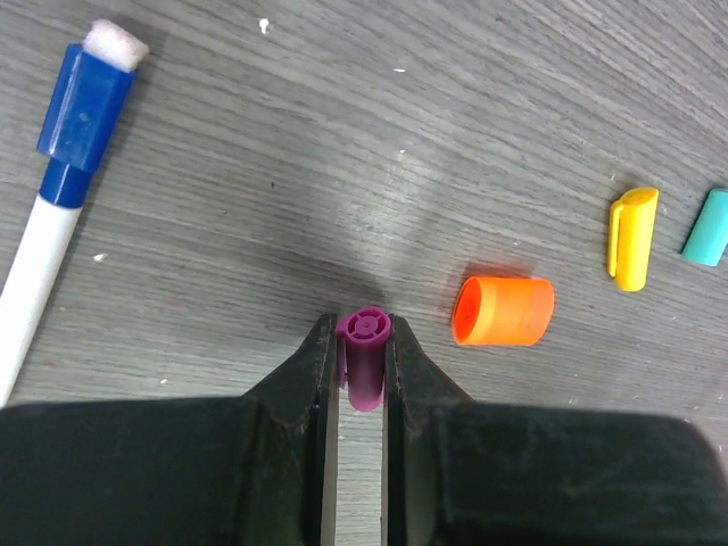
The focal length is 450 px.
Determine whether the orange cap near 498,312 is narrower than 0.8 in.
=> No
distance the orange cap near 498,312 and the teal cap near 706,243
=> About 4.0 in
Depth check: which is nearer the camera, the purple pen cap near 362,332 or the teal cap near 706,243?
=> The purple pen cap
